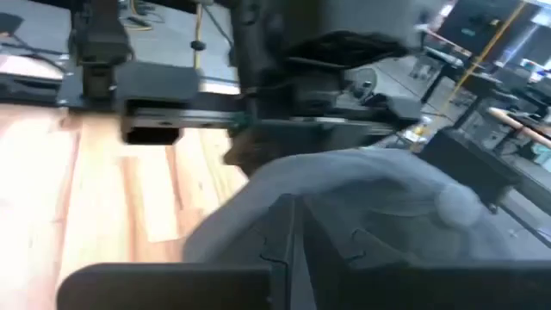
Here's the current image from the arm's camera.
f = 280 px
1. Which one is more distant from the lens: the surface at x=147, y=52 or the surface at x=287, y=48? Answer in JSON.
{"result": "surface at x=147, y=52"}
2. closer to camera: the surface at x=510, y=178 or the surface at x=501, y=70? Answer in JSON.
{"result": "surface at x=510, y=178"}
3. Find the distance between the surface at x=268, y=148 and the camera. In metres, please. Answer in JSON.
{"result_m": 0.15}
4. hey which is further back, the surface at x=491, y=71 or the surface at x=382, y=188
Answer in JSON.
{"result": "surface at x=491, y=71"}
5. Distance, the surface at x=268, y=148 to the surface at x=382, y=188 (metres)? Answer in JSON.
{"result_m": 0.07}
